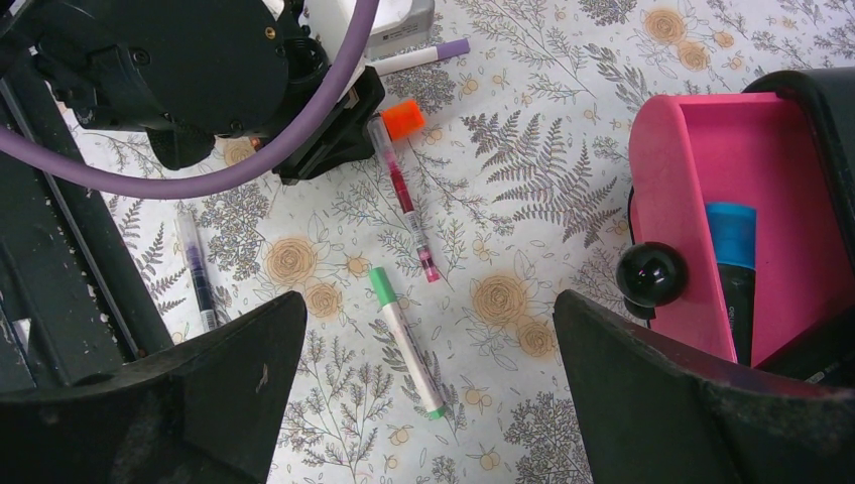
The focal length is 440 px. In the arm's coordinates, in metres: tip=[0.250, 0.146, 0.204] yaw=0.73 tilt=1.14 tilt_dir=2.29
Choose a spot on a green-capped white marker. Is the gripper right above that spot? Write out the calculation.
Green-capped white marker: pixel (425, 387)
Going straight down, the gripper lands at: (427, 336)
Gap right in the image ≈ -0.001 m
Gap up in the image ≈ -0.038 m
Image right, in the arm's axes = (cos(yaw), sin(yaw)) = (cos(0.73), sin(0.73)) = (0.745, 0.667)
Image up, in the arm's axes = (-sin(yaw), cos(yaw)) = (-0.667, 0.745)
Move = gap right × image right + gap up × image up = -0.001 × (0.745, 0.667) + (-0.038) × (-0.667, 0.745) = (0.025, -0.029) m
New position = tip + move = (0.250, 0.146) + (0.025, -0.029) = (0.275, 0.117) m
Length of the move = √(0.025² + (-0.029)²) = 0.038 m
Lined up (within 0.02 m)? 0.038 ≥ 0.02, so no
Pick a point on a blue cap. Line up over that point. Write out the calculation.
Blue cap: pixel (731, 217)
Going straight down, the gripper lands at: (427, 336)
Gap right in the image ≈ 0.150 m
Gap up in the image ≈ 0.049 m
Image right, in the arm's axes = (cos(yaw), sin(yaw)) = (cos(0.73), sin(0.73)) = (0.745, 0.667)
Image up, in the arm's axes = (-sin(yaw), cos(yaw)) = (-0.667, 0.745)
Move = gap right × image right + gap up × image up = 0.150 × (0.745, 0.667) + 0.049 × (-0.667, 0.745) = (0.079, 0.137) m
New position = tip + move = (0.250, 0.146) + (0.079, 0.137) = (0.329, 0.283) m
Length of the move = √(0.079² + 0.137²) = 0.158 m
Already lined up (within 0.02 m)? 0.158 ≥ 0.02, so no
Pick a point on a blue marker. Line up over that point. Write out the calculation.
Blue marker: pixel (188, 234)
Going straight down, the gripper lands at: (427, 336)
Gap right in the image ≈ -0.194 m
Gap up in the image ≈ 0.081 m
Image right, in the arm's axes = (cos(yaw), sin(yaw)) = (cos(0.73), sin(0.73)) = (0.745, 0.667)
Image up, in the arm's axes = (-sin(yaw), cos(yaw)) = (-0.667, 0.745)
Move = gap right × image right + gap up × image up = -0.194 × (0.745, 0.667) + 0.081 × (-0.667, 0.745) = (-0.199, -0.069) m
New position = tip + move = (0.250, 0.146) + (-0.199, -0.069) = (0.051, 0.077) m
Length of the move = √((-0.199)² + (-0.069)²) = 0.211 m
Already lined up (within 0.02 m)? 0.211 ≥ 0.02, so no
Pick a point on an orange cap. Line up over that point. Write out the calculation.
Orange cap: pixel (401, 116)
Going straight down, the gripper lands at: (427, 336)
Gap right in the image ≈ -0.022 m
Gap up in the image ≈ 0.182 m
Image right, in the arm's axes = (cos(yaw), sin(yaw)) = (cos(0.73), sin(0.73)) = (0.745, 0.667)
Image up, in the arm's axes = (-sin(yaw), cos(yaw)) = (-0.667, 0.745)
Move = gap right × image right + gap up × image up = -0.022 × (0.745, 0.667) + 0.182 × (-0.667, 0.745) = (-0.138, 0.121) m
New position = tip + move = (0.250, 0.146) + (-0.138, 0.121) = (0.112, 0.267) m
Length of the move = √((-0.138)² + 0.121²) = 0.184 m
Already lined up (within 0.02 m)? 0.184 ≥ 0.02, so no
